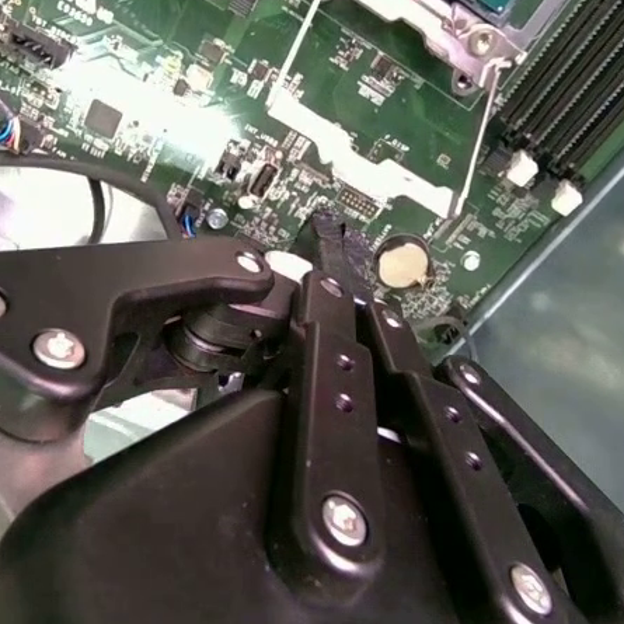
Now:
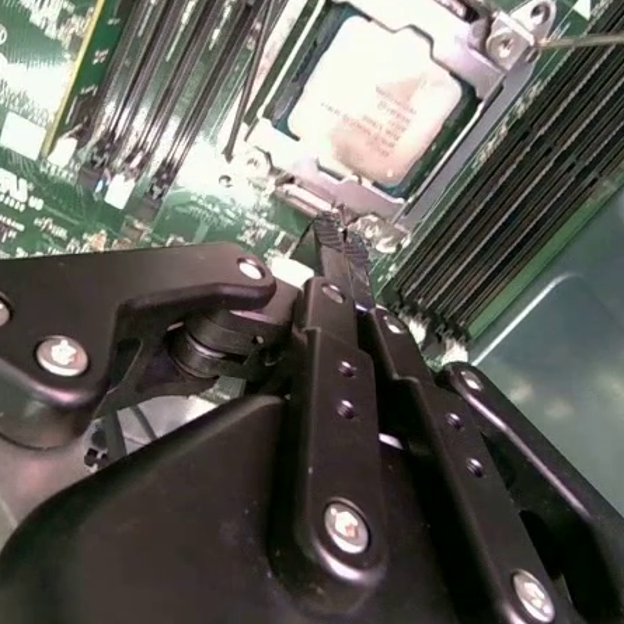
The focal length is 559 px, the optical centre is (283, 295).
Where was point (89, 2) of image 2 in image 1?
out of view
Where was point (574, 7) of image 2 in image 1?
out of view
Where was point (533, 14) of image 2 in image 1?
out of view
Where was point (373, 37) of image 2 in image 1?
out of view
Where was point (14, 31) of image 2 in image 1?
out of view
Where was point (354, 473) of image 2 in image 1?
on the gripper
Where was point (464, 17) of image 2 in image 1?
out of view
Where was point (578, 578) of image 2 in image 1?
on the gripper
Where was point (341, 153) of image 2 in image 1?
out of view
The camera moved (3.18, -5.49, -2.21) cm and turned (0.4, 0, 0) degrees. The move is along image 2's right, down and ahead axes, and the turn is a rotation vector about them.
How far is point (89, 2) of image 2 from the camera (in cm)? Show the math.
Same point in image 1: out of view, so can't triangulate
Depth ≈ 16.4 cm
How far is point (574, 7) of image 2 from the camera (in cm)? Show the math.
Same point in image 1: out of view, so can't triangulate
Depth ≈ 16.2 cm
